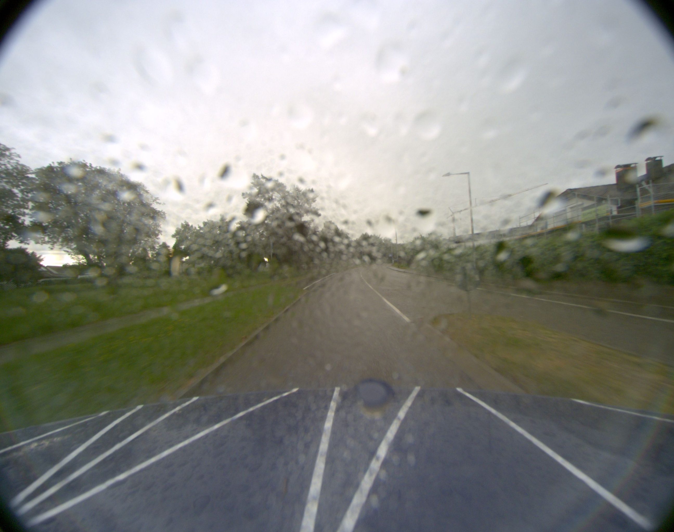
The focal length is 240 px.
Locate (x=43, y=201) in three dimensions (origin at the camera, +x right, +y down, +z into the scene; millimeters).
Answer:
(-25956, -5862, 20852)

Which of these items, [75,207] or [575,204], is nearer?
[75,207]

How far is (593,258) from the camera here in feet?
33.6

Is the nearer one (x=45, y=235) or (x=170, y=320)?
(x=170, y=320)

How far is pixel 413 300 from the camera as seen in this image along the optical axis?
10.3 metres

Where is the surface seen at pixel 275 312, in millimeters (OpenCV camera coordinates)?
(-2074, 1443, 7786)

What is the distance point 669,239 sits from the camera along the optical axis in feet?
25.2

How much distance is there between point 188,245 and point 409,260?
3913cm

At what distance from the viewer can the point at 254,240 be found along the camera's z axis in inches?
1101

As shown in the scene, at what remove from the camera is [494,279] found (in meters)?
16.3

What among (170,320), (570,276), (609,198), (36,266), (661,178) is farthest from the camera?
(36,266)

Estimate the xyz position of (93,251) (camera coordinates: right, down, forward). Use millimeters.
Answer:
(-21374, -1509, 20683)

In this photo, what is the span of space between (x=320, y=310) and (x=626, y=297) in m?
10.9

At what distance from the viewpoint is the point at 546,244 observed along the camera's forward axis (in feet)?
41.1

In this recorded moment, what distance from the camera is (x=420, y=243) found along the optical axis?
124ft

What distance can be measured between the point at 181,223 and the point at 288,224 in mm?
23468

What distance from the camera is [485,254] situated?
17340 mm

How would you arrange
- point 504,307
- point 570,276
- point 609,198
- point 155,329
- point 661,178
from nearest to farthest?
point 155,329 → point 504,307 → point 570,276 → point 609,198 → point 661,178

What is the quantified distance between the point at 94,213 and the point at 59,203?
83.6 inches

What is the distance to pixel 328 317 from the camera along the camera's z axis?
7459mm

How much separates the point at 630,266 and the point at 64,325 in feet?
60.4

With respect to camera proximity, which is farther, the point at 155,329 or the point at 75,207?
the point at 75,207

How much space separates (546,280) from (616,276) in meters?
2.92
